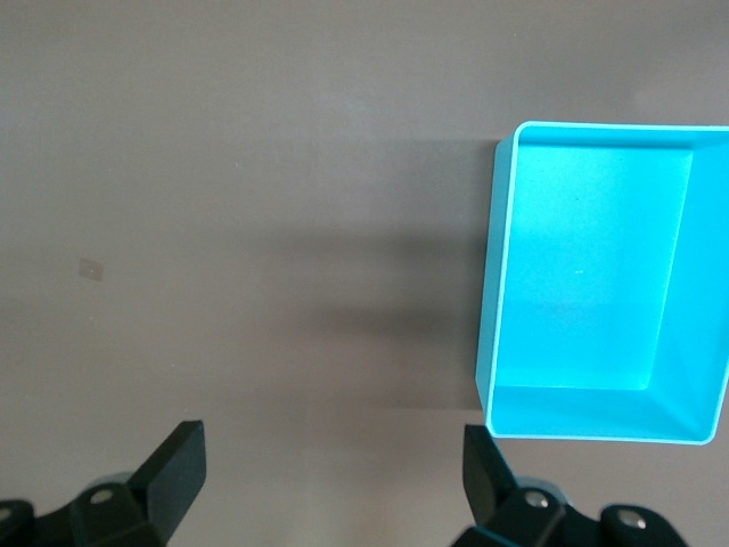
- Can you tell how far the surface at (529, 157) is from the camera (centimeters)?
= 49.3
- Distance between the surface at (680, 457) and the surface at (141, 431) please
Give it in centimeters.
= 71.7
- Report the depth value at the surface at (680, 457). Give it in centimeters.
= 57.6
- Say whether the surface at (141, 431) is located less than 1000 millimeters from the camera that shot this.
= yes
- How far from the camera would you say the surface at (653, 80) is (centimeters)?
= 47.4
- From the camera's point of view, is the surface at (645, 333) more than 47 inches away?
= no
